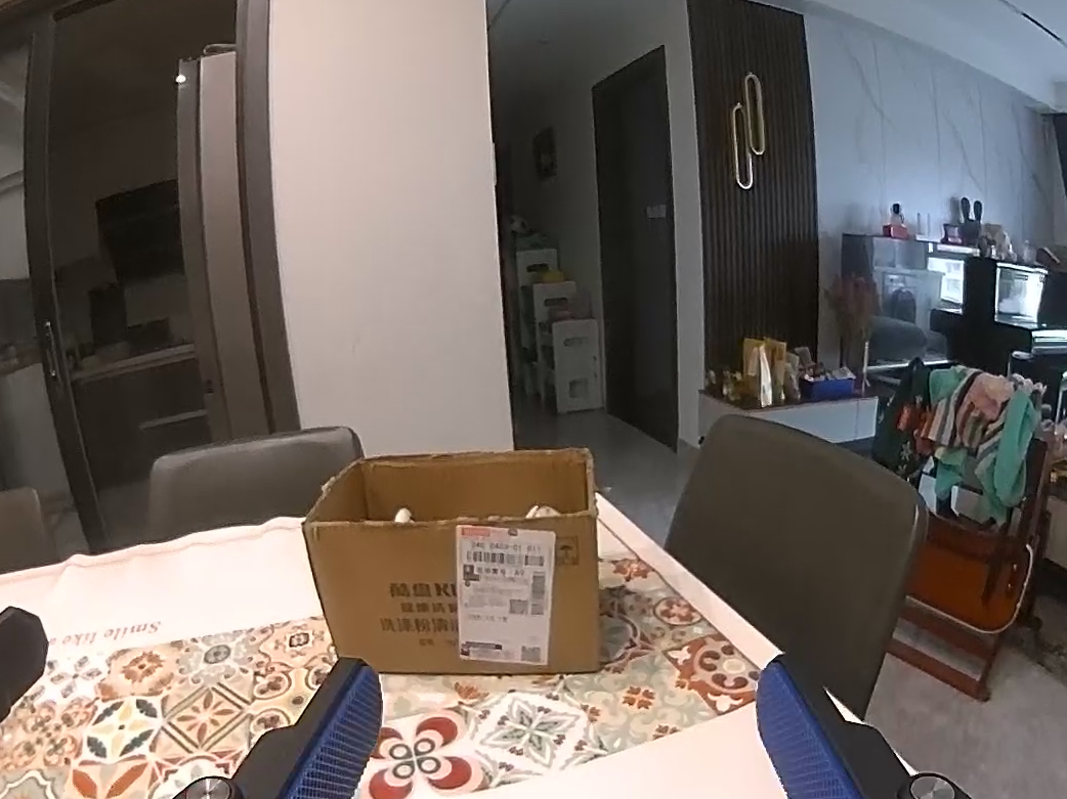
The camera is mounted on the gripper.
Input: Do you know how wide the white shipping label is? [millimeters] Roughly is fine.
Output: 73 mm.
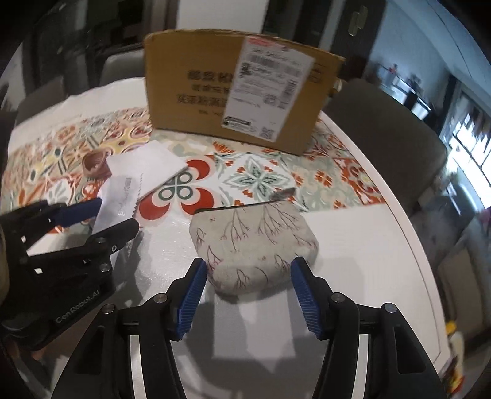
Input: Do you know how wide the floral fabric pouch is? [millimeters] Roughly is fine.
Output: 88 mm.
